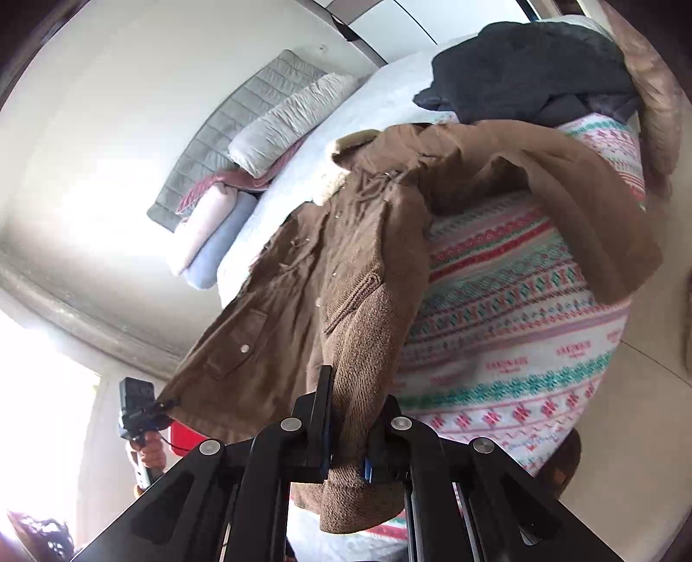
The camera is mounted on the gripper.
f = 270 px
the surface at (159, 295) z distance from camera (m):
1.7
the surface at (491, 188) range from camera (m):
0.3
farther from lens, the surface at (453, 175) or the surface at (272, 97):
surface at (272, 97)
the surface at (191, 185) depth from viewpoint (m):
1.6
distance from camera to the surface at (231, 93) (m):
1.5
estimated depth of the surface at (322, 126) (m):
1.3
